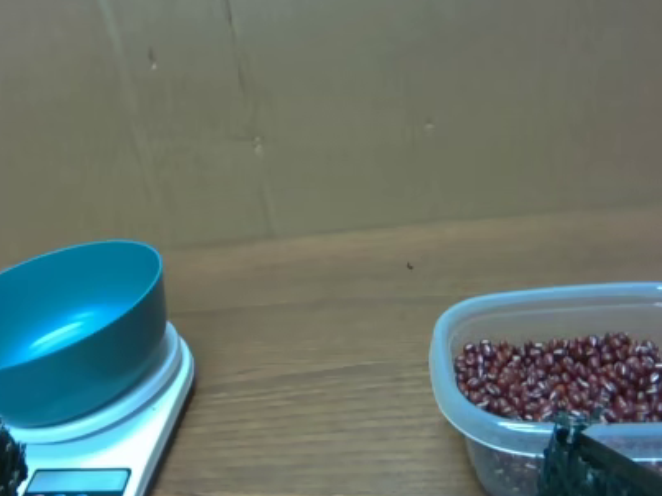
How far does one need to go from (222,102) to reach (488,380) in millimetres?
425

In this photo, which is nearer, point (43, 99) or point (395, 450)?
point (395, 450)

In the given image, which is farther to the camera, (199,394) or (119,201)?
(119,201)

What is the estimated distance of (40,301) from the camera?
41.6 centimetres

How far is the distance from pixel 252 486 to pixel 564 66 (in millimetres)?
479

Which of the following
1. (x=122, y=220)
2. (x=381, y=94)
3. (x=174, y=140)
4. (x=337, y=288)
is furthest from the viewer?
(x=122, y=220)

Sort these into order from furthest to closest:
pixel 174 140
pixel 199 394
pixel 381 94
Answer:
pixel 174 140, pixel 381 94, pixel 199 394

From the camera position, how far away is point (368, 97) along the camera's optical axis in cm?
57.1

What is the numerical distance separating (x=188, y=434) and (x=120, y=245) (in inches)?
6.24

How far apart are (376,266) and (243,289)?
0.136 m

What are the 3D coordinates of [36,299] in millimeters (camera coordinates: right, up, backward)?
(-240, -42, -414)

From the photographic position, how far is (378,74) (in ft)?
1.841

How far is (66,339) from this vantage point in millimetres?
413

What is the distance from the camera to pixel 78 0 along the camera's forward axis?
0.555 meters

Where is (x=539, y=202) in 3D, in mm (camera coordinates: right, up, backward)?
(225, 49, -600)

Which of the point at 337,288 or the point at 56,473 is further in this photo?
the point at 337,288

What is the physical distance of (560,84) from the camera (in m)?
0.548

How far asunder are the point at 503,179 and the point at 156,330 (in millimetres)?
406

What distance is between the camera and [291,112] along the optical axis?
58.6 centimetres

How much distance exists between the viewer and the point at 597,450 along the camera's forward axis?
85mm

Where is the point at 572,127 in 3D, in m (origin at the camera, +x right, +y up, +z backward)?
(0.244, 0.122, -0.564)

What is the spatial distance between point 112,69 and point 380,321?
16.11 inches

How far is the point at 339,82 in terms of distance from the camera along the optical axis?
568mm
